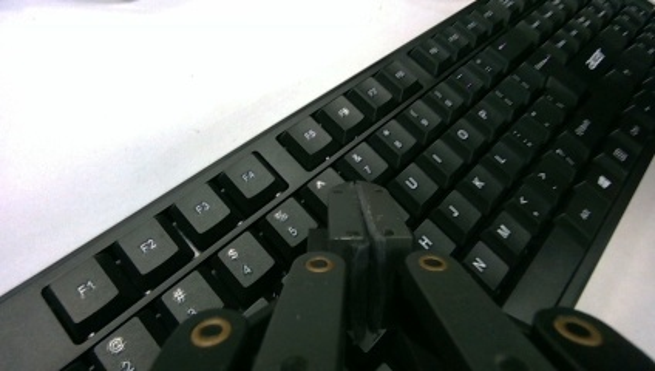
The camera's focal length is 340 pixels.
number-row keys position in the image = <289, 224>
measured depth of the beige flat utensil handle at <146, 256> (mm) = Not in the image.
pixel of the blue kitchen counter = Blue kitchen counter not found.
